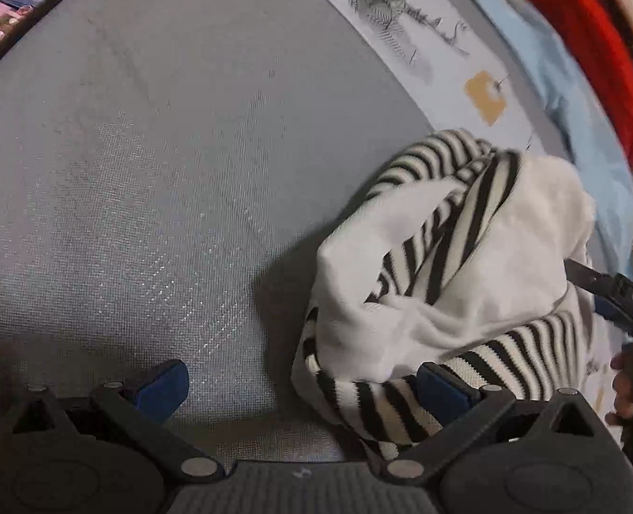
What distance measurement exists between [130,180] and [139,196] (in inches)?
0.40

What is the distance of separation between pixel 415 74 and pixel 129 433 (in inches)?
14.27

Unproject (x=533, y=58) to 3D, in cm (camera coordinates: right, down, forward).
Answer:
(47.1, -43.9, 56.7)

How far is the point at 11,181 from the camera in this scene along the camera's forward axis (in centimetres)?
12.1

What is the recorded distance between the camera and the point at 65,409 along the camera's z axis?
72mm

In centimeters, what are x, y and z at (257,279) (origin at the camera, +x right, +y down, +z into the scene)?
(-3.1, 1.2, 18.3)

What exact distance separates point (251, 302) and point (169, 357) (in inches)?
2.02

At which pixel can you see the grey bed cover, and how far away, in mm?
(149, 177), 162 mm

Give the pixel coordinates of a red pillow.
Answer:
(588,45)

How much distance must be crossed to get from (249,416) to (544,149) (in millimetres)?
613

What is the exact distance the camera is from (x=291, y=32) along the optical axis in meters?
0.235

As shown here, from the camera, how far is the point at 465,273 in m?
0.184

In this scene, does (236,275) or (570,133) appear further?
(570,133)

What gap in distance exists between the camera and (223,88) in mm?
195

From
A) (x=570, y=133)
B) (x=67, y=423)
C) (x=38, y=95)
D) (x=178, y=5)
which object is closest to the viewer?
(x=67, y=423)

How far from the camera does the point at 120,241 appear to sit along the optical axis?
14.9 centimetres

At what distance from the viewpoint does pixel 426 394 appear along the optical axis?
125 mm

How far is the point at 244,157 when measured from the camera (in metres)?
0.194

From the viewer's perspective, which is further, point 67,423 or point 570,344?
point 570,344
